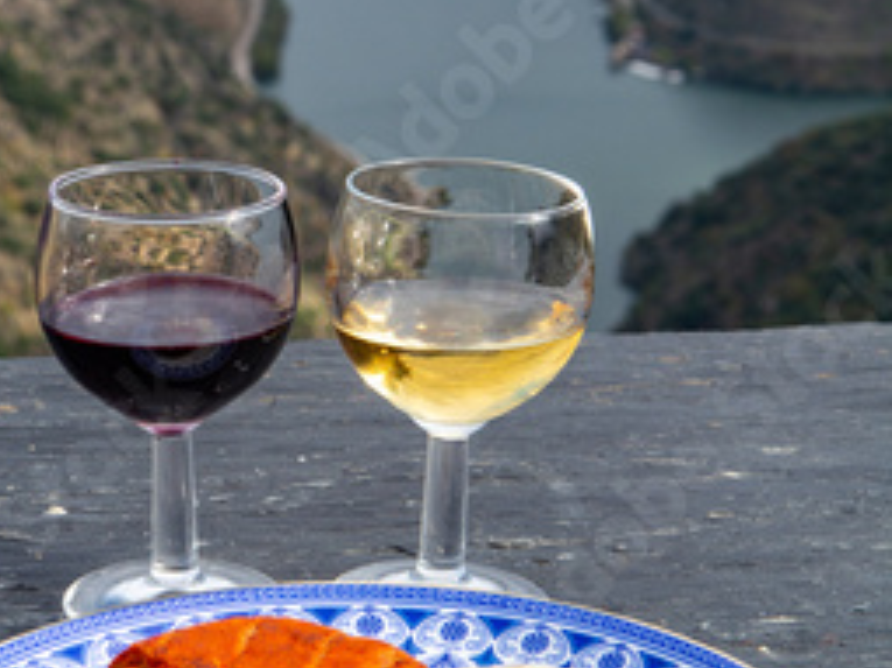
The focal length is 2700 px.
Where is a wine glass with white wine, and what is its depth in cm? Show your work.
Location: (456, 320)
Opposite edges: (439, 582), (466, 162)
Apparent size = sqrt((466 - 439)^2 + (582 - 162)^2) = 421 px
Real size ≈ 12.4 cm
Distance = focal length * real size / apparent size = 2700 * 12.4 / 421 = 79.5 cm
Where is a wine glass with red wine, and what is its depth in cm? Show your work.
Location: (166, 330)
Opposite edges: (155, 596), (173, 162)
Apparent size = sqrt((173 - 155)^2 + (596 - 162)^2) = 434 px
Real size ≈ 12.9 cm
Distance = focal length * real size / apparent size = 2700 * 12.9 / 434 = 80.3 cm
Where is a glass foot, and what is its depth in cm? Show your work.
Location: (152, 585)
Opposite edges: (64, 596), (267, 575)
Apparent size = sqrt((267 - 64)^2 + (596 - 575)^2) = 204 px
Real size ≈ 6.3 cm
Distance = focal length * real size / apparent size = 2700 * 6.3 / 204 = 83.4 cm
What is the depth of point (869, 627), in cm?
82.5
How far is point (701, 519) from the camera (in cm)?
91.4
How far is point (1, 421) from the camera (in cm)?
101.0
